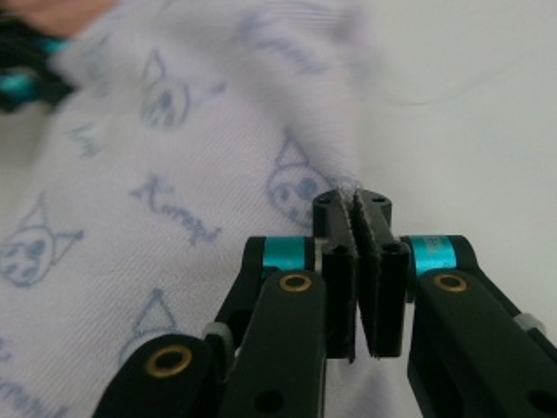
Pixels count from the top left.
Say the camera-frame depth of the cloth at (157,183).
approx. 17.1cm
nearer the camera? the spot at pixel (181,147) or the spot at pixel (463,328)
the spot at pixel (463,328)
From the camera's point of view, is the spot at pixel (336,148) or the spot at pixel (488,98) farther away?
the spot at pixel (488,98)
